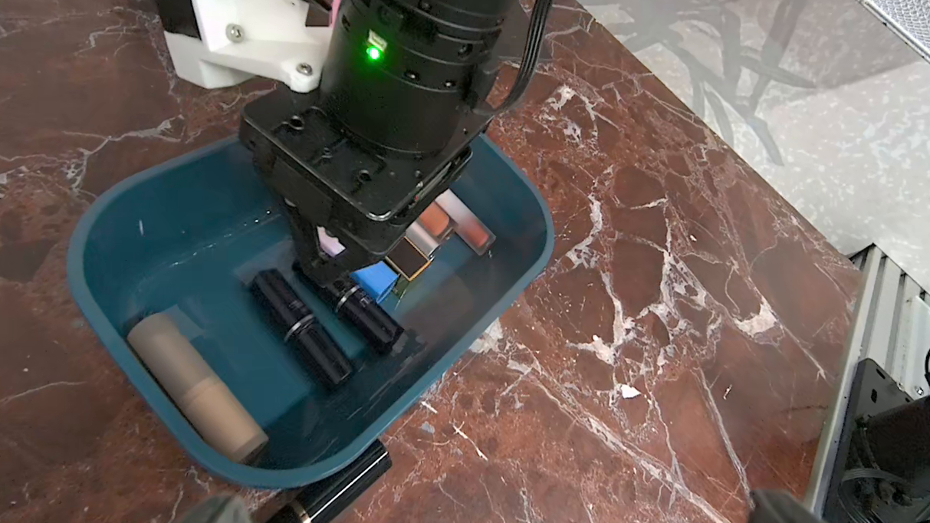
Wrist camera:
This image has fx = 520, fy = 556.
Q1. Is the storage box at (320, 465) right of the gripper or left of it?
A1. Left.

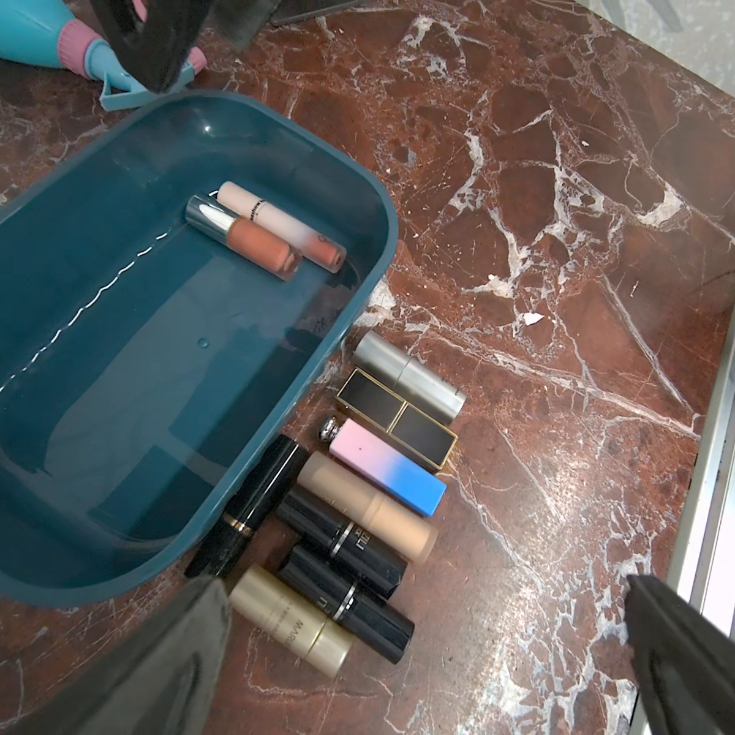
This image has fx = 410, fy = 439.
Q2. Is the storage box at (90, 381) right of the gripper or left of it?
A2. Left.

